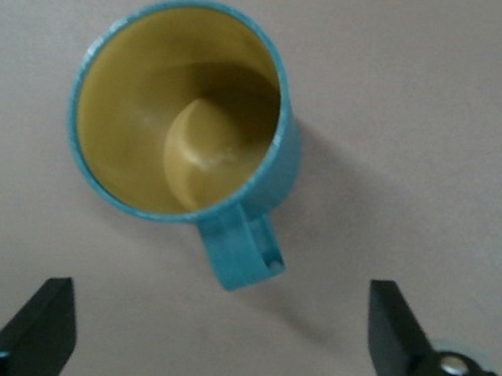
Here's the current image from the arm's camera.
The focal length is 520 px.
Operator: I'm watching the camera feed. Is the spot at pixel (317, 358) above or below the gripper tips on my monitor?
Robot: Below.
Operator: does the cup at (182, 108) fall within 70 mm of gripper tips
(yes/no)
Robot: No.
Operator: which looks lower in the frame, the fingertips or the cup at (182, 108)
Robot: The fingertips.
